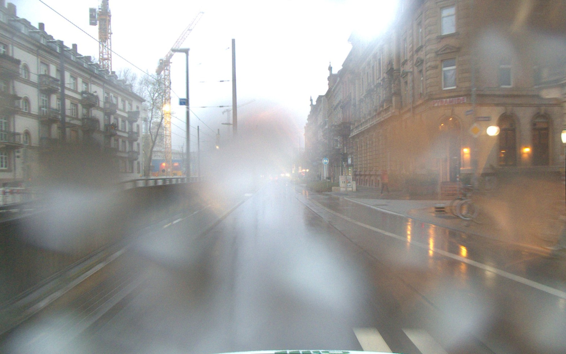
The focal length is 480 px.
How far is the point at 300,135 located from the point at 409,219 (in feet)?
92.1

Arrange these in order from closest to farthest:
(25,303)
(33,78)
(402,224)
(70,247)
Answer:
(25,303)
(70,247)
(402,224)
(33,78)

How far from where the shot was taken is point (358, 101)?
61.1m

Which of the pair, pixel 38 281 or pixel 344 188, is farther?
pixel 344 188

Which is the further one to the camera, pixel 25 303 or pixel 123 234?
pixel 123 234

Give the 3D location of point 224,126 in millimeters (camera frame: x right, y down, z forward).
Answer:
(-4334, -3077, 32627)

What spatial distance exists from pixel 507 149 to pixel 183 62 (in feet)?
81.3

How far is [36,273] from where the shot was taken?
4646mm

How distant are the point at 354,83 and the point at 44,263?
62594mm

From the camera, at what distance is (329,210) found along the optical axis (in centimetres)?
4604

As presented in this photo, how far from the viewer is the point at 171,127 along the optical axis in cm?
1421

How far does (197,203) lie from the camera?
14.4 meters

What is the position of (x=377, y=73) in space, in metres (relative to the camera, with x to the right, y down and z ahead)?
(9.57, -10.16, 50.45)

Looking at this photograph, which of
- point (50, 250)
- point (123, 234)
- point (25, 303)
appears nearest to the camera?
point (25, 303)

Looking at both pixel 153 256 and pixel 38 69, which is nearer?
pixel 153 256

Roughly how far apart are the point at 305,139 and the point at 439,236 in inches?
1117

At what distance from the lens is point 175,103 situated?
14.2 metres

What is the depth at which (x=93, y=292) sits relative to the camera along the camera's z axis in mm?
5628

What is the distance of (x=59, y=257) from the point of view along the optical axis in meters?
5.12

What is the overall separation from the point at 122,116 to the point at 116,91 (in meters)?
4.37

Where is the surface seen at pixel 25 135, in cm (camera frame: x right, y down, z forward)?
(-2636, -370, 4788)

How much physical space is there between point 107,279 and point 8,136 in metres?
45.8

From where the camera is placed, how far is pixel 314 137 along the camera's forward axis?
46.1 metres
